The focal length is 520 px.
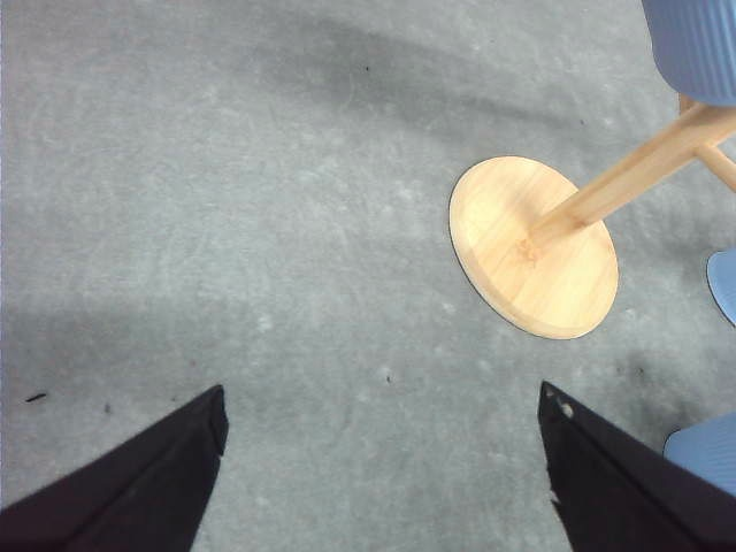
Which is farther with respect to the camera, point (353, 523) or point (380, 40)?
point (380, 40)

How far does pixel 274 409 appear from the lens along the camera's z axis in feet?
0.907

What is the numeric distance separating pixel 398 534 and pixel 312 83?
11.88 inches

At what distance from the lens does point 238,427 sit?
26.5 cm

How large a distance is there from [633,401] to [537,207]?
0.162 metres

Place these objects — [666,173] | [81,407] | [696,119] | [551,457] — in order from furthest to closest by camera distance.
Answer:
[666,173], [696,119], [81,407], [551,457]

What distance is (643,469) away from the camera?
88 mm

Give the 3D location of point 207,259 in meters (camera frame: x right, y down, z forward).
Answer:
(-0.099, -0.009, 0.294)

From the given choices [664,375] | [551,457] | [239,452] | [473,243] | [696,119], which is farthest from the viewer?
[664,375]

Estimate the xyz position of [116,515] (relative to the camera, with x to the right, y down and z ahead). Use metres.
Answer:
(-0.041, 0.037, 0.080)

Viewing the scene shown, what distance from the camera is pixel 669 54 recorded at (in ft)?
0.731

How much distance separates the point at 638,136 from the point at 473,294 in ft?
1.024

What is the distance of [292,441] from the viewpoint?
0.898 ft

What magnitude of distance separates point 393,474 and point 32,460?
172 mm

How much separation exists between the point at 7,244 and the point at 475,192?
0.290 meters

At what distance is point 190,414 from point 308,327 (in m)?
0.194

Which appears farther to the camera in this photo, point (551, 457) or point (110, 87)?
point (110, 87)

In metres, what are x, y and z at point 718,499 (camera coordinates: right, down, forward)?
(0.051, 0.034, 0.080)

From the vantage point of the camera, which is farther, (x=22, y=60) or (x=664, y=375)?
(x=664, y=375)

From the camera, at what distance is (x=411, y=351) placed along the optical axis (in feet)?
1.068

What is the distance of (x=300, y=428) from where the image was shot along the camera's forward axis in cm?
27.8

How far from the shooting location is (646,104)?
0.579 m

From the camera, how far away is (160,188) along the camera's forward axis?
0.982ft
